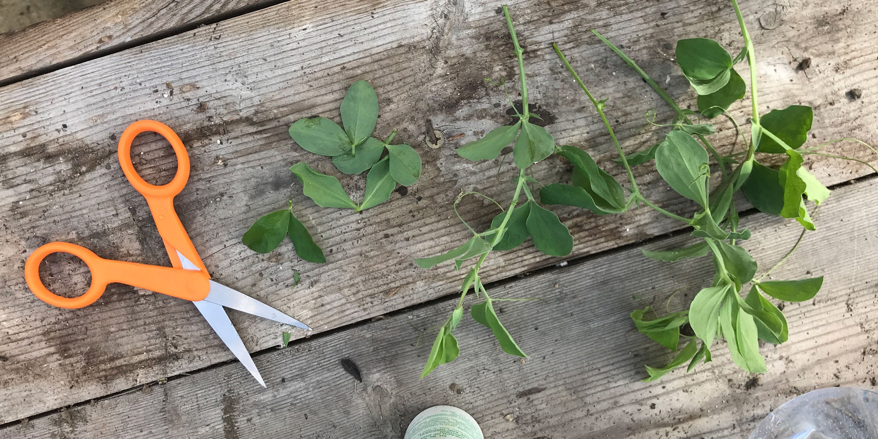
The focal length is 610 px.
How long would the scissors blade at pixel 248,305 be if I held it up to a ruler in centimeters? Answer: My estimate is 6.1 cm.
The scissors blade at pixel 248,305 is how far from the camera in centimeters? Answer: The scissors blade at pixel 248,305 sits about 34.7 cm away.
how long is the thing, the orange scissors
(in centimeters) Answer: Maybe 14.8 cm.
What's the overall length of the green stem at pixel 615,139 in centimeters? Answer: I'd guess 11.1 cm.
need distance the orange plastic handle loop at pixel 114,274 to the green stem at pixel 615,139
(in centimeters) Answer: The distance is about 28.5 cm.
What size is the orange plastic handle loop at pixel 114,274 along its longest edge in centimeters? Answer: Somewhere around 10.3 cm.
